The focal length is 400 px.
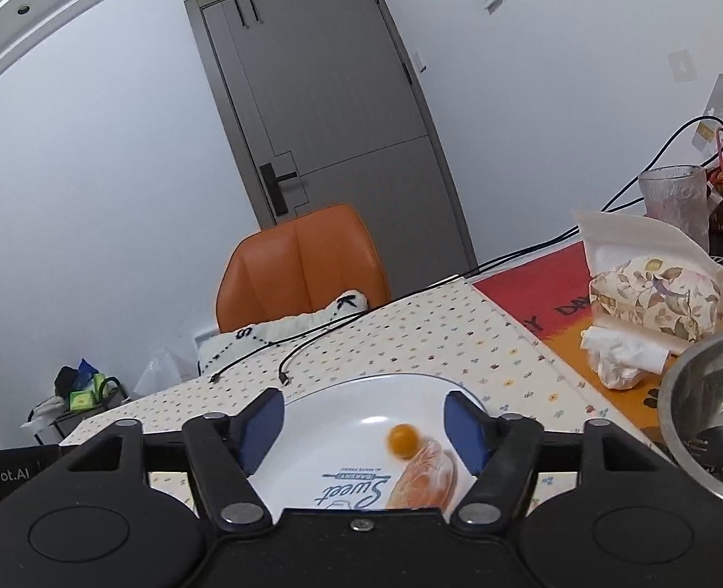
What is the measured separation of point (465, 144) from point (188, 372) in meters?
1.505

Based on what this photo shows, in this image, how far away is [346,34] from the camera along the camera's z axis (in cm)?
156.1

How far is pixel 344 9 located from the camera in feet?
5.017

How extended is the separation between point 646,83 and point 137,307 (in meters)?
2.033

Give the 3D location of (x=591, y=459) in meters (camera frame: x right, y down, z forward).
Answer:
(0.047, 0.034, 0.068)

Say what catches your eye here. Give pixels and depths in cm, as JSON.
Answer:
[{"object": "white plate", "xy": [340, 430], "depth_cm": 31.6}, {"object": "orange chair", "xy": [295, 266], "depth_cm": 101.6}]

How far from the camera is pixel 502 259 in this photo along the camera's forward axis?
1.916 ft

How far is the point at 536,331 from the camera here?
38.2 centimetres

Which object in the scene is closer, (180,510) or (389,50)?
(180,510)

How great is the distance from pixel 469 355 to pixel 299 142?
1502 millimetres

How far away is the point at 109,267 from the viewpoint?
5.431 feet

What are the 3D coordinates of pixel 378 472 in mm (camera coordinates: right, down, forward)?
(12, 124, 263)

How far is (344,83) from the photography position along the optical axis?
1.615m

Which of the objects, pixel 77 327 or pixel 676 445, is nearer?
pixel 676 445

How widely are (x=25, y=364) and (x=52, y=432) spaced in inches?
16.23

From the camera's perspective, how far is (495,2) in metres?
0.840

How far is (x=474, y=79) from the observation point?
1.174m

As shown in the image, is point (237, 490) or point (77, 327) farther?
point (77, 327)
